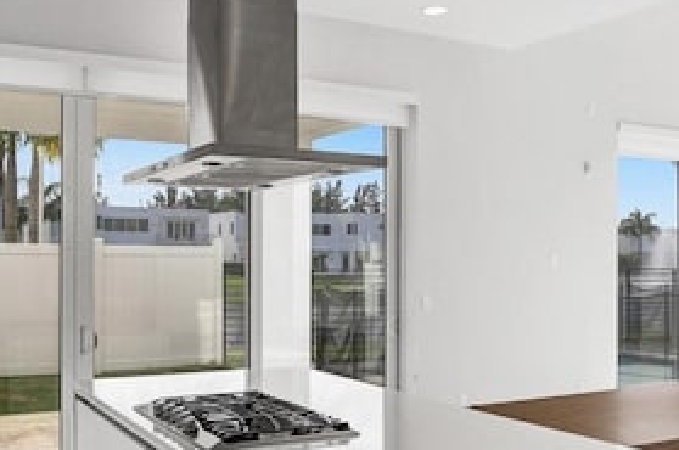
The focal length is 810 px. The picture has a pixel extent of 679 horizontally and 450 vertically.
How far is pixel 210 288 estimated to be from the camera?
15.4 ft

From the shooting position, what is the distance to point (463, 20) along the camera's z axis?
507cm

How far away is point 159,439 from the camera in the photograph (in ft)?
7.27

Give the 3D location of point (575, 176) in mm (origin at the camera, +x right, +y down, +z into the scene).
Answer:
(1764, -355, 6215)

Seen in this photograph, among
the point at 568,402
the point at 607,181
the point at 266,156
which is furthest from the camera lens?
the point at 607,181

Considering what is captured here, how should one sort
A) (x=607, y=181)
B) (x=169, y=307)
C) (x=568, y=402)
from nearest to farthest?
(x=568, y=402)
(x=169, y=307)
(x=607, y=181)

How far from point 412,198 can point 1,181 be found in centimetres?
255

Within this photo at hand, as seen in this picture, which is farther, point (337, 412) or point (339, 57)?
point (339, 57)

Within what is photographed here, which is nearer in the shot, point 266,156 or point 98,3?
point 266,156

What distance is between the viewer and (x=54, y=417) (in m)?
4.23

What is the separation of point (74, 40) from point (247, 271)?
1620 mm

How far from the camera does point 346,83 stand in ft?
16.7

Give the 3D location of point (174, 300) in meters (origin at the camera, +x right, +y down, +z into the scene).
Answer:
(-0.96, 0.44, 4.57)

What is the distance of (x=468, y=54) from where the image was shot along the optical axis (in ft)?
18.7

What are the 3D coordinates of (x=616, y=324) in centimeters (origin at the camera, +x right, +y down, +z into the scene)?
(220, 81, 652)

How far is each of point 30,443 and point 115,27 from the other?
2295mm

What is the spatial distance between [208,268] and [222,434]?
2661 mm

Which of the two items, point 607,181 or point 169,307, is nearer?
point 169,307

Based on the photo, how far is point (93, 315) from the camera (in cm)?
429

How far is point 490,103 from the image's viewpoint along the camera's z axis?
5784mm

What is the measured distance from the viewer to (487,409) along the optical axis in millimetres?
3268

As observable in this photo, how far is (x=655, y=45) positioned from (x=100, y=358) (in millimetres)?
5071

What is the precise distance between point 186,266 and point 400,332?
153 cm
